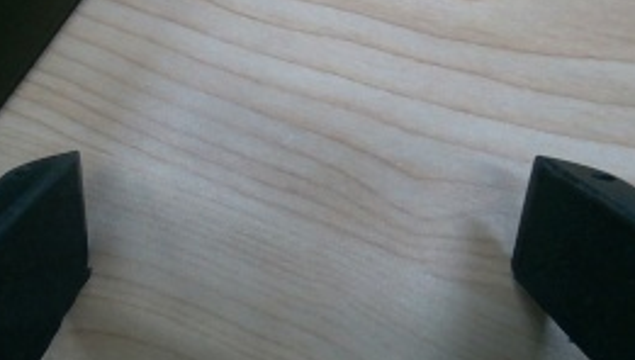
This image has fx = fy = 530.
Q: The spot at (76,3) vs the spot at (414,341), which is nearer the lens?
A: the spot at (414,341)
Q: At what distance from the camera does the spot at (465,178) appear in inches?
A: 4.5 inches
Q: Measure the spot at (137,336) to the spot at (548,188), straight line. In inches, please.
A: 2.9 inches
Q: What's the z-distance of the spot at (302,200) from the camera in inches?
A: 4.3 inches
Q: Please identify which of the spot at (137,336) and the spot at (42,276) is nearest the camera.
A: the spot at (42,276)
